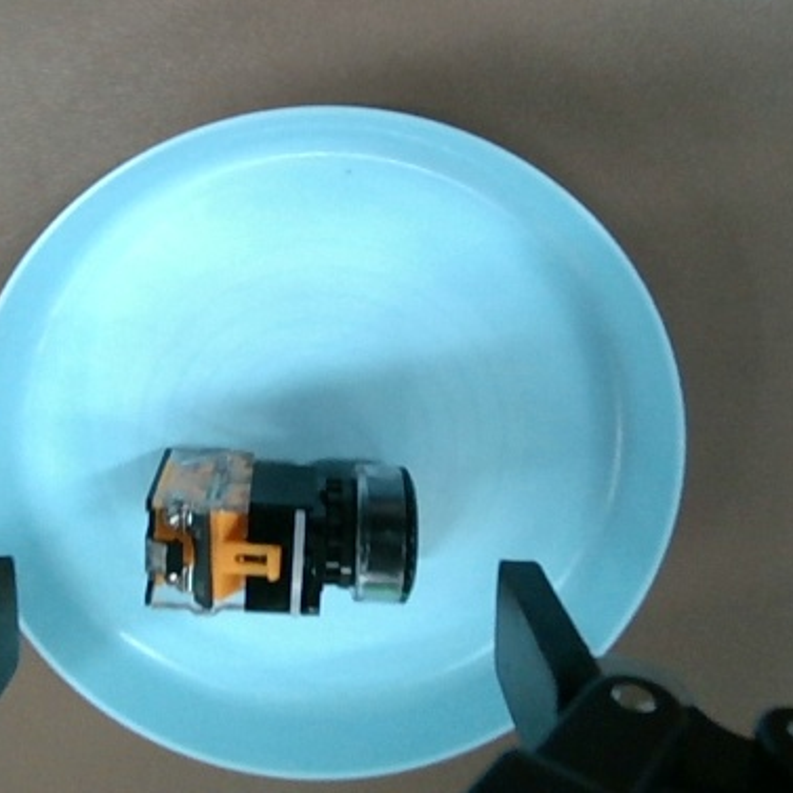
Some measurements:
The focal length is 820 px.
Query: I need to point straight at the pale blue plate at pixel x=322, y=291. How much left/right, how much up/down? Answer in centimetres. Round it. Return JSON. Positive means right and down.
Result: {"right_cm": 1, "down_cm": -6}
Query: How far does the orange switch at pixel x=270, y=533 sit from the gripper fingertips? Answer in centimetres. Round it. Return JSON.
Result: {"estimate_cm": 3}
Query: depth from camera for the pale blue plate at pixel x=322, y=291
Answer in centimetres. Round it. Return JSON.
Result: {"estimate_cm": 21}
